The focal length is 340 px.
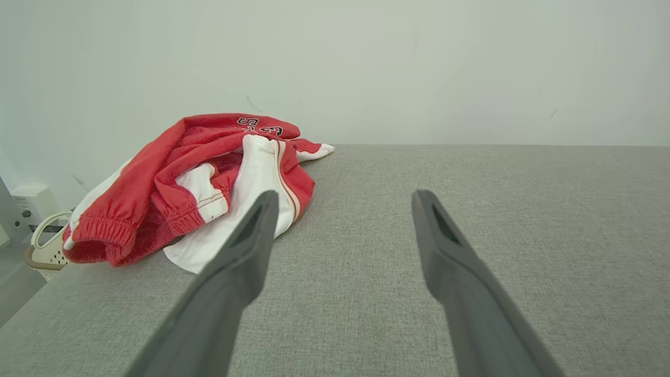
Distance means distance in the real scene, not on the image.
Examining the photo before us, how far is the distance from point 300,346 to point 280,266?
6.8cm

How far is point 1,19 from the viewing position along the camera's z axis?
0.61m

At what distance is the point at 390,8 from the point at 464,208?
1.269ft

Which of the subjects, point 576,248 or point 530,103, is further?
point 530,103

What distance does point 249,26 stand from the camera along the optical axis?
1.870ft

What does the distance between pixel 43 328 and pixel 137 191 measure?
11.8cm

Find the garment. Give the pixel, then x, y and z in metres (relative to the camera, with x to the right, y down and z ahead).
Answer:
(197, 188), at (-0.111, 0.000, 0.273)

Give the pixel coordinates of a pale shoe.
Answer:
[48, 245]

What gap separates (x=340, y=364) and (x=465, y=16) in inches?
21.32

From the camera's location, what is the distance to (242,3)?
554 millimetres

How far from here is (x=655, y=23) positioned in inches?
19.42

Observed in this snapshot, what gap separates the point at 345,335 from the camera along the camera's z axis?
0.694 ft

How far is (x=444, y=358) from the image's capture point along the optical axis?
0.640 feet

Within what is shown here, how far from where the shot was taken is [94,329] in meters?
0.24

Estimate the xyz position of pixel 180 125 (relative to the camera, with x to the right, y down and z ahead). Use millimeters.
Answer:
(-142, -58, 308)

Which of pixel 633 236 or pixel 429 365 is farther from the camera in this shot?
pixel 633 236

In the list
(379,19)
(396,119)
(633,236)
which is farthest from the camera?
(396,119)

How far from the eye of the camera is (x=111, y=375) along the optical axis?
0.21m

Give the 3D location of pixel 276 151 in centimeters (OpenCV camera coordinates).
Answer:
(-5.0, -3.2, 29.1)
